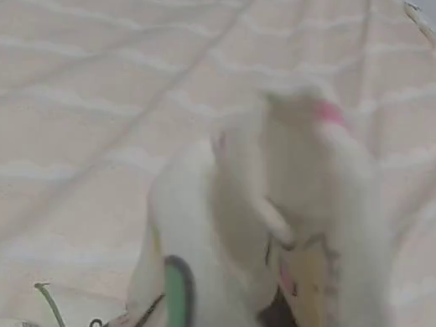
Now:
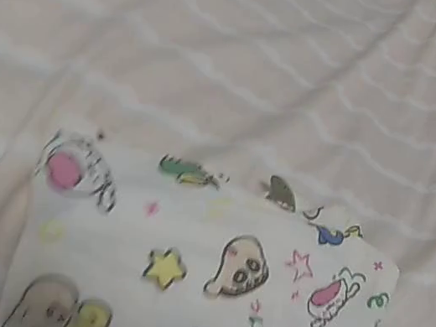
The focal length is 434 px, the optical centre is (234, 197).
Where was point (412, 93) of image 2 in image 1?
[306, 58]
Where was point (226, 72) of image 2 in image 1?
out of view
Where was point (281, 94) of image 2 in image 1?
[78, 144]
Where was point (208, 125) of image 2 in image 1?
out of view
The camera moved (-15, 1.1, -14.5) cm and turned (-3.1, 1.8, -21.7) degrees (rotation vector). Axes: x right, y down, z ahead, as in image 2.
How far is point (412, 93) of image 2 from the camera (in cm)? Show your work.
In image 1: (306, 58)
Lens distortion: too large to triangulate
Estimated depth ≈ 65.7 cm
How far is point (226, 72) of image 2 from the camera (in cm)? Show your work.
In image 1: out of view, so can't triangulate
Estimated depth ≈ 40.9 cm
